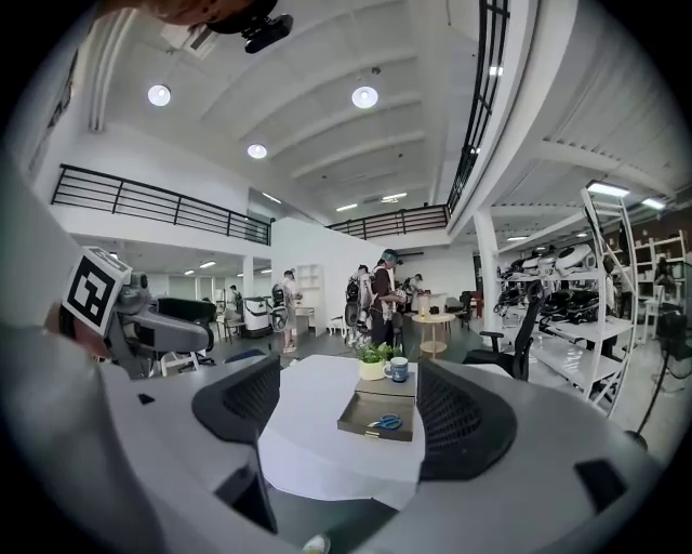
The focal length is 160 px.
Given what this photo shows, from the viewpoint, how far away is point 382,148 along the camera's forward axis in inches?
193.72

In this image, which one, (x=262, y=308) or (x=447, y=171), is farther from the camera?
(x=447, y=171)

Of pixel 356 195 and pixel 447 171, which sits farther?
pixel 356 195

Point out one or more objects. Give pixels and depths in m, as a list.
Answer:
- scissors (385, 422): 0.418 m

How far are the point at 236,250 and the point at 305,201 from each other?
14.087ft

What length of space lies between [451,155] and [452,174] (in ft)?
3.740

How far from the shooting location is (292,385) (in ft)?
2.231

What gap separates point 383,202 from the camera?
26.356ft

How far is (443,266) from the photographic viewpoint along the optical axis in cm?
535.7

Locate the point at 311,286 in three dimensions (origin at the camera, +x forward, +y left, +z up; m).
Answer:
(4.334, 0.946, -0.211)

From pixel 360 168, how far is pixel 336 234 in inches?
150.63

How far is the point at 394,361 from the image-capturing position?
24.35 inches

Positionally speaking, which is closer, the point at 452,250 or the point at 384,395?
the point at 384,395

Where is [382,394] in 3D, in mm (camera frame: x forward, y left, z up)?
(533, -132, -437)

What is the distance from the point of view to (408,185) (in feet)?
22.636

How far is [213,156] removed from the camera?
10.974ft

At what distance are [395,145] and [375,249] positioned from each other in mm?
4279

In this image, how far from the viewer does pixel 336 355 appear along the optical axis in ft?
8.958
